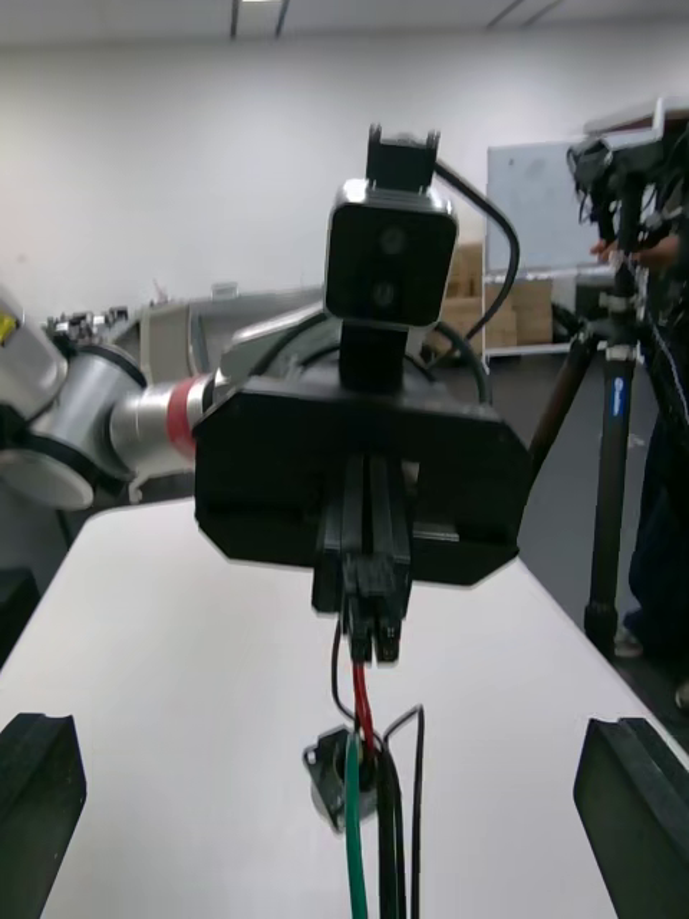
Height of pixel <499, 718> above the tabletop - 0in
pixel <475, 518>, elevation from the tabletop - 14in
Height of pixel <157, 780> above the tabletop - 0in
